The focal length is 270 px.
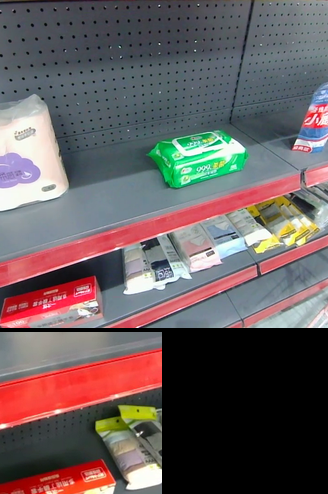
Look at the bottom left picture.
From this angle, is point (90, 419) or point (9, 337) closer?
point (9, 337)

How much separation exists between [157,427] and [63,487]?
354 mm

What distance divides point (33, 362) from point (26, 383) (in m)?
0.03

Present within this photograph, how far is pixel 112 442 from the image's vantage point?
0.75m

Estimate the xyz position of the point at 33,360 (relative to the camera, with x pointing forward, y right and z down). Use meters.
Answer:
(0.258, -0.047, -0.050)

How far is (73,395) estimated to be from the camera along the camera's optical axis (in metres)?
0.27

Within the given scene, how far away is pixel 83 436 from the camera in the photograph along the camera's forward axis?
0.80 metres

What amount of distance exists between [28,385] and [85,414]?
1.821 feet

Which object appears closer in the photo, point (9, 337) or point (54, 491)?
point (9, 337)

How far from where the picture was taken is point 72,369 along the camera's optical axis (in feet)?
0.86

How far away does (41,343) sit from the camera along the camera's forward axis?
0.29 m

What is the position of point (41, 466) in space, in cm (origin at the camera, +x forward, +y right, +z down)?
(70.4, -11.0, 14.6)

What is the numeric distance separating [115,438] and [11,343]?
51.5cm

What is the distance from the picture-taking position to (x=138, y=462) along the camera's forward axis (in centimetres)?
68.1

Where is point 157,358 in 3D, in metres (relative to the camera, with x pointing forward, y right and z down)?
(0.298, 0.080, -0.057)

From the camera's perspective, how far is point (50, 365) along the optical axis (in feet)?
0.83

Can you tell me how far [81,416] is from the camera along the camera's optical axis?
2.609ft

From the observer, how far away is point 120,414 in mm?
846

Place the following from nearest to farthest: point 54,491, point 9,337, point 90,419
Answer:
point 9,337
point 54,491
point 90,419

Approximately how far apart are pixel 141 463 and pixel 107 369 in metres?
0.45

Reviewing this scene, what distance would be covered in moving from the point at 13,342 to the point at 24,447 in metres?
0.50

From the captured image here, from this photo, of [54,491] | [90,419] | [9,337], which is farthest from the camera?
[90,419]
